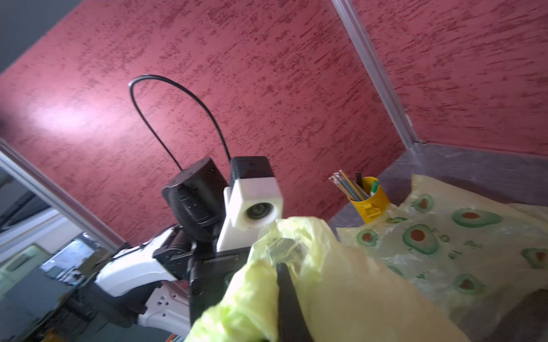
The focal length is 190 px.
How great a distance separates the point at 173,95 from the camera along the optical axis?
1.901 ft

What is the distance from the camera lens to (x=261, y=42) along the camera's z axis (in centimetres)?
59.2

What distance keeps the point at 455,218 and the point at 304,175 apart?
41.4cm

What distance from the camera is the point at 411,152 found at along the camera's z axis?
0.695 m

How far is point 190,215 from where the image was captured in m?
0.222

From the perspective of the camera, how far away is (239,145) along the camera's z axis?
64.6 centimetres

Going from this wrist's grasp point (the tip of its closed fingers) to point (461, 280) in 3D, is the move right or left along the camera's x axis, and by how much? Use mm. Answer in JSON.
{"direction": "right", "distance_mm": 340}

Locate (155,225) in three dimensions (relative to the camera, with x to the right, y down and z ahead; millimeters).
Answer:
(-393, 182, 653)

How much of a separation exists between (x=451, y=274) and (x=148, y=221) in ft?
2.631

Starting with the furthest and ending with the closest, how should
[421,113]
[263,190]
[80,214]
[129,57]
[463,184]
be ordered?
[421,113] → [80,214] → [129,57] → [463,184] → [263,190]

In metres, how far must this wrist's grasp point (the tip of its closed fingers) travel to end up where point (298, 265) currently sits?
0.016

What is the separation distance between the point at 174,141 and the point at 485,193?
82.8 centimetres

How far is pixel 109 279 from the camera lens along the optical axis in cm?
32.3

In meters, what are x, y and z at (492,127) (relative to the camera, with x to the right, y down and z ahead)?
(0.569, -0.095, 0.491)

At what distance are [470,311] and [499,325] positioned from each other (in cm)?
3.1

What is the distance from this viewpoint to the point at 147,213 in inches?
25.21

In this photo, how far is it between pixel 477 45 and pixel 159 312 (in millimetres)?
833

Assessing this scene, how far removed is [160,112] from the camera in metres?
0.583

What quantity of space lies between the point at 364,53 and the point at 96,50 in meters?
0.799

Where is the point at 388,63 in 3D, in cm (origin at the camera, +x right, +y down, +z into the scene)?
(38.3, -31.3, 62.2)

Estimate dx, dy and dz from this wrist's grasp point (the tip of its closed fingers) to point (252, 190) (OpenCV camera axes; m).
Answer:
(-0.013, -0.036, 0.033)

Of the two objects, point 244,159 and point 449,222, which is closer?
point 244,159

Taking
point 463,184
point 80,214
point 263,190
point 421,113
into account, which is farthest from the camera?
point 421,113

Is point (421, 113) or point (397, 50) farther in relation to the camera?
point (421, 113)

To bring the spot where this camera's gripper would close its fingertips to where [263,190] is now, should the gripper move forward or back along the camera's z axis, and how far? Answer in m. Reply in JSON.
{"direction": "forward", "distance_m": 0.036}

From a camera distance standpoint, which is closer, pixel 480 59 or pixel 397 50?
pixel 480 59

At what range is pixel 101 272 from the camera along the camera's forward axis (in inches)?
12.92
